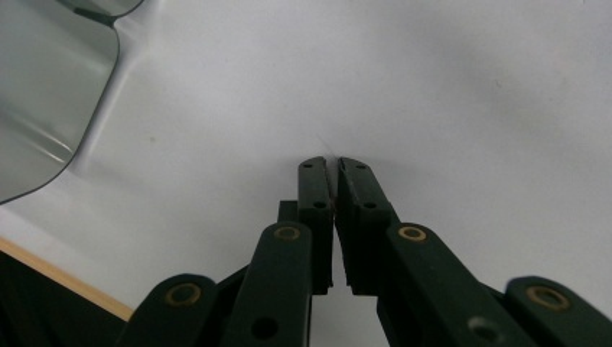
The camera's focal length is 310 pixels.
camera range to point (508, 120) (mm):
102
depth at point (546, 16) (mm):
93
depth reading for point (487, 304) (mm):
51
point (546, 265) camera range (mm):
116
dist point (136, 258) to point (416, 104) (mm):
119
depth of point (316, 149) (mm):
107
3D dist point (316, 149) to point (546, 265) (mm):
96
